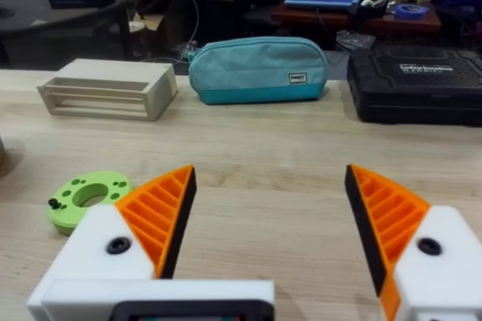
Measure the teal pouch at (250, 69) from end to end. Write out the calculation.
True size ≈ 23.4 cm
Edges: (189, 73), (325, 66)
Size in pixels = √((325 - 189)² + (73 - 66)²) = 136 px
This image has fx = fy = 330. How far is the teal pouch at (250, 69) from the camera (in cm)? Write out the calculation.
Depth = focal length × true size / size in pixels = 330 × 23.4 / 136 = 56.8 cm
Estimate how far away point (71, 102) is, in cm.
54.0
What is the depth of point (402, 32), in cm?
132.4
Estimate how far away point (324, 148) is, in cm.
47.1
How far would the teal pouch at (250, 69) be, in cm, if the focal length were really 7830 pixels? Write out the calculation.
Depth = focal length × true size / size in pixels = 7830 × 23.4 / 136 = 1347.2 cm
